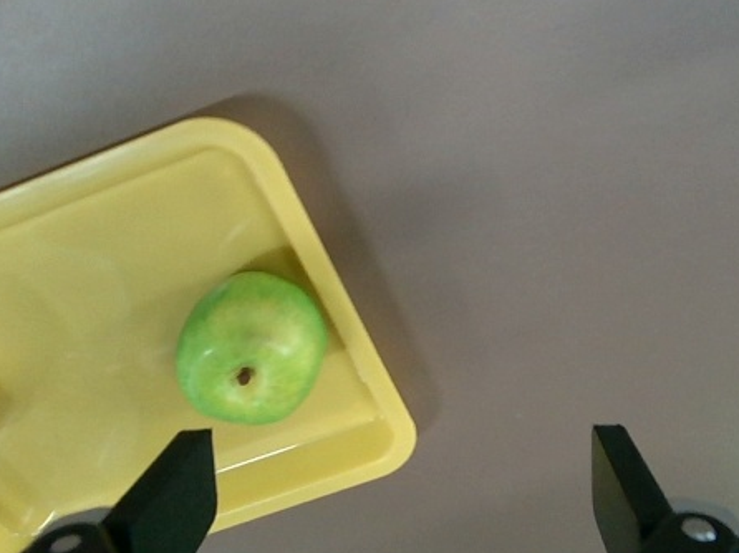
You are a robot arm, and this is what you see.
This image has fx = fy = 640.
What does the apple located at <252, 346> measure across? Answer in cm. ~7.4cm
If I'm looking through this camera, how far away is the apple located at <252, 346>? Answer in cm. ~32.6cm
